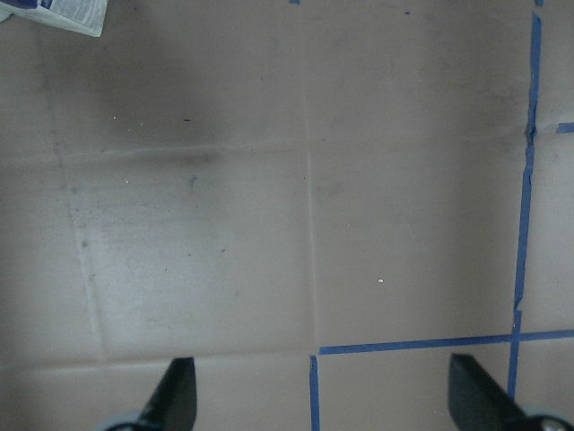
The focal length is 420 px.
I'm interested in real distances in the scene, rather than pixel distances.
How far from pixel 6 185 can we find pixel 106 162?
11.0 cm

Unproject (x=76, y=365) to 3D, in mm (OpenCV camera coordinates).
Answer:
(-249, 175, 488)

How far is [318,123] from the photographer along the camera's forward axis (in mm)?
429

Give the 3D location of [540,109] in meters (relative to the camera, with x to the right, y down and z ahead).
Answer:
(0.259, -0.110, 0.429)

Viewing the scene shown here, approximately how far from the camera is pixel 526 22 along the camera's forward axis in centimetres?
40.9

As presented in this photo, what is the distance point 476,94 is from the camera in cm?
42.5

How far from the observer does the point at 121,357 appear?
0.486 meters

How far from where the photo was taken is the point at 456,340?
1.602ft

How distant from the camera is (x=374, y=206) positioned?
1.474 feet

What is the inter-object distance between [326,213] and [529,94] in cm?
24.0

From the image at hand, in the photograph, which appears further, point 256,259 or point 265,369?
point 265,369

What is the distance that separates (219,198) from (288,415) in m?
0.278

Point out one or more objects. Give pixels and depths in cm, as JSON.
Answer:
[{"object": "milk", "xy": [63, 13], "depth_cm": 33.7}]

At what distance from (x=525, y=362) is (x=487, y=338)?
0.060 m

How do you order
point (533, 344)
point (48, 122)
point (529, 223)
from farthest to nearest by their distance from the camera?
1. point (533, 344)
2. point (529, 223)
3. point (48, 122)

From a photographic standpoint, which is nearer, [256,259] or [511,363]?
[256,259]

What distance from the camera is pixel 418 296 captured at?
1.557 feet

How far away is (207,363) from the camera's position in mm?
490
